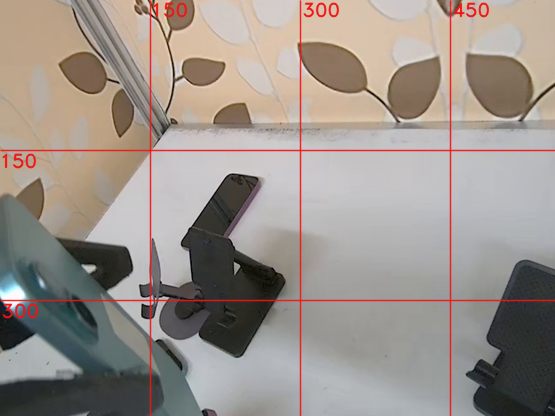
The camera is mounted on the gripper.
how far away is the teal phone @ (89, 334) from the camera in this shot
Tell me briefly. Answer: 13.9 cm, roughly.
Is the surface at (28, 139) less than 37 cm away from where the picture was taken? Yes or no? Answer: no
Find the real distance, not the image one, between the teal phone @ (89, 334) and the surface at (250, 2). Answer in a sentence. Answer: I get 61.1 cm.
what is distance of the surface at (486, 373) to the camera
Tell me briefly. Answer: 34.7 cm from the camera.
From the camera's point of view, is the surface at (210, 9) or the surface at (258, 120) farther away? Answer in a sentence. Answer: The surface at (258, 120), it's more distant.
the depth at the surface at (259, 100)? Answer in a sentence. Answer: It's 78.4 cm away.
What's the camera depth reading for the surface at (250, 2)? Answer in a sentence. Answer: The depth is 66.3 cm.
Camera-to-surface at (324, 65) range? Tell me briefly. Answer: Approximately 68.4 cm.
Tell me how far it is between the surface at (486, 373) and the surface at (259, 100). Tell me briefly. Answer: Approximately 56.2 cm.
